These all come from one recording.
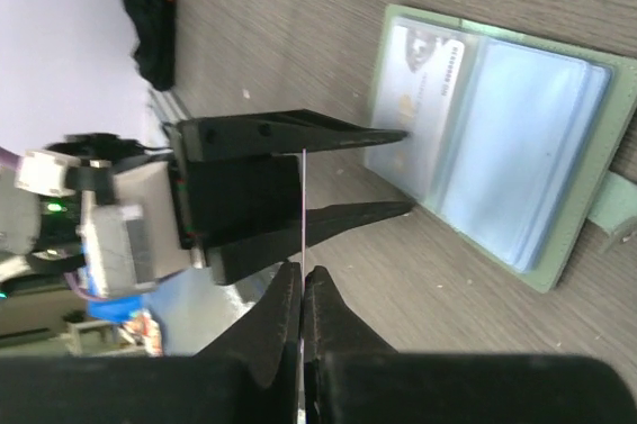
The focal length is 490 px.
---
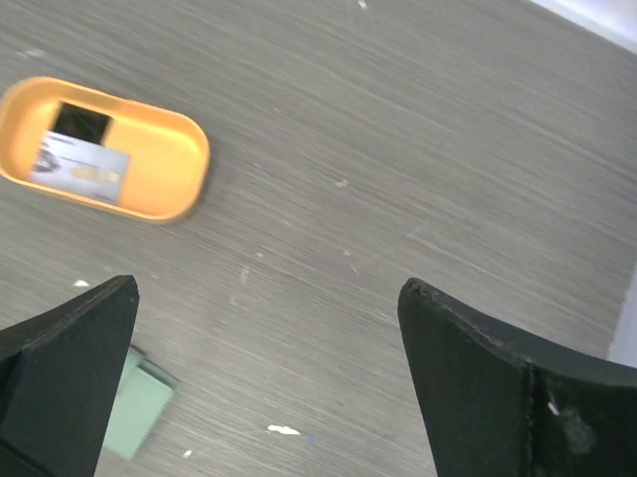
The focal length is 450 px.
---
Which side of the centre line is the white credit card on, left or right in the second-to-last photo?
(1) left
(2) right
2
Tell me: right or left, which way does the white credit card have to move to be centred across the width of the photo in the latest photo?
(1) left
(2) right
2
